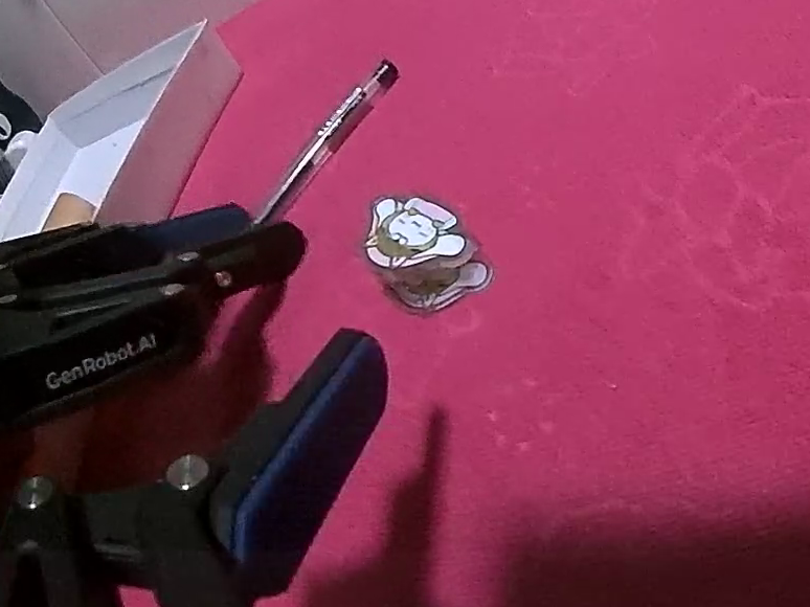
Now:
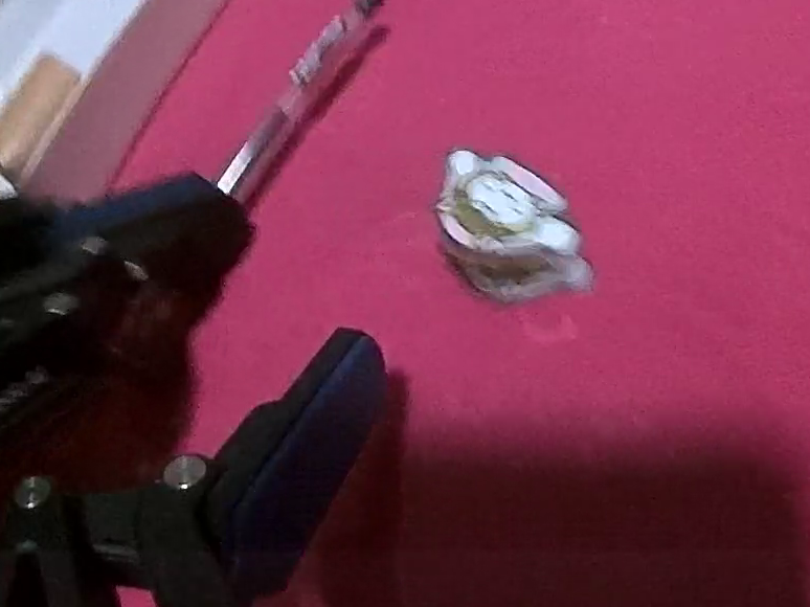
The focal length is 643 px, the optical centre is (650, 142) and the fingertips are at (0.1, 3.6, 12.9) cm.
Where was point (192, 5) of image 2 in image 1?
[180, 137]
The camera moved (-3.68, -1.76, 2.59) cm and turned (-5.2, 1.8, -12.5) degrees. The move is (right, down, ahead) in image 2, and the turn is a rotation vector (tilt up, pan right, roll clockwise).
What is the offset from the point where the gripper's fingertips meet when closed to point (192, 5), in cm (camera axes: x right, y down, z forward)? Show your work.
In image 1: (180, 137)
Lens distortion: too large to triangulate
Depth by eye: about 22.3 cm
Right of the camera: about -19.9 cm
Down from the camera: about -5.9 cm
Offset = (right, down, depth) - fingertips = (-19.9, -5.9, 22.3) - (0.1, 3.6, 12.9) = (-20.0, -9.5, 9.4) cm
If I closed now, would that point be between the fingertips? no
